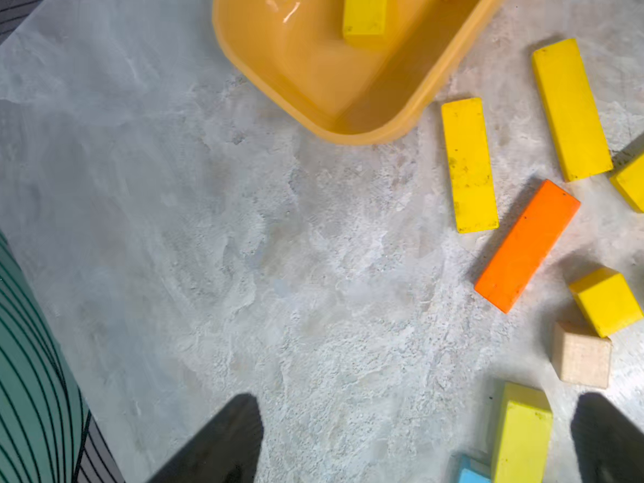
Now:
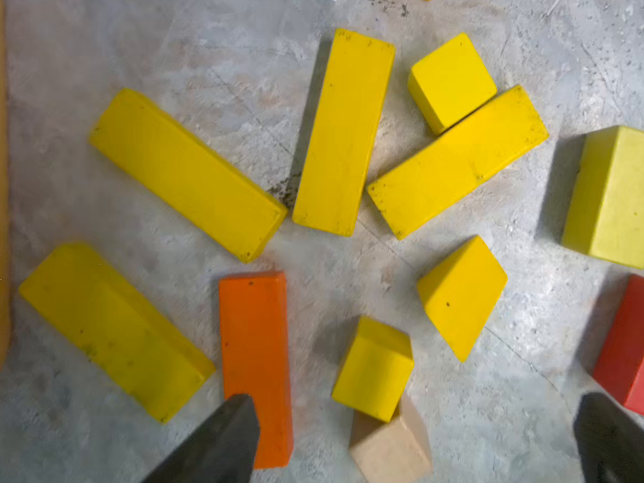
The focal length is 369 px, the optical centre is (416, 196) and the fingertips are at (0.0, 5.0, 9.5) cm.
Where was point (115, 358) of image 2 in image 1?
[462, 177]
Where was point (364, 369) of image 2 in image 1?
[610, 294]
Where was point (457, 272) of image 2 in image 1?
out of view
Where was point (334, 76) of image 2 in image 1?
out of view
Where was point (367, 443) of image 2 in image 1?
[579, 339]
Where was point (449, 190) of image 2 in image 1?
out of view
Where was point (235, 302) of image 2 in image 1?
[547, 197]
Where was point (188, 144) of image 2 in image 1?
[587, 91]
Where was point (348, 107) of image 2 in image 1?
out of view
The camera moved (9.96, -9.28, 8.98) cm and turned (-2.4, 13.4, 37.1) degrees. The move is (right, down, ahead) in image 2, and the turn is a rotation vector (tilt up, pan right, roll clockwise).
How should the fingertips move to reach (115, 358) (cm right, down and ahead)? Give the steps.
Same point in image 1: (462, 177)
Lens distortion: small
Corrected for the turn = (462, 177) rotated by (2.4, -13.4, -37.1) degrees = (355, 166)
Shift in x = 355 − 115 = 240 px
Pixels from centre = 355 − 416 = -61 px
Depth = (focal length × move right − pixels from centre × move ahead) / shift = (369 × 9.96 − (-61) × 8.98) / 240 = (3675.24 − (-547.78)) / 240 = 4223.02 / 240 = 17.6 cm
Right of the camera ≈ -14.4 cm
Down from the camera ≈ 7.3 cm
From the fingertips = (right, down, depth) − fingertips = (-14.4, 7.3, 17.6) − (0.0, 5.0, 9.5) = (-14.4, 2.3, 8.1) cm
Is that point where the fingertips would close? no
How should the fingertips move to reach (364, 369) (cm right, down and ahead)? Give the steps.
Same point in image 1: (610, 294)
Lens distortion: small
Corrected for the turn = (610, 294) rotated by (2.4, -13.4, -37.1) degrees = (527, 173)
Shift in y = 173 − 369 = -196 px
Pixels from centre = 173 − 196 = -23 px
Depth = (focal length × move down − pixels from centre × move ahead) / shift = (369 × (-9.28) − (-23) × 8.98) / (-196) = (-3424.32 − (-206.54)) / (-196) = -3217.78 / (-196) = 16.4 cm
Right of the camera ≈ -2.3 cm
Down from the camera ≈ 7.2 cm
From the fingertips = (right, down, depth) − fingertips = (-2.3, 7.2, 16.4) − (0.0, 5.0, 9.5) = (-2.3, 2.2, 6.9) cm
Is that point where the fingertips would close? no
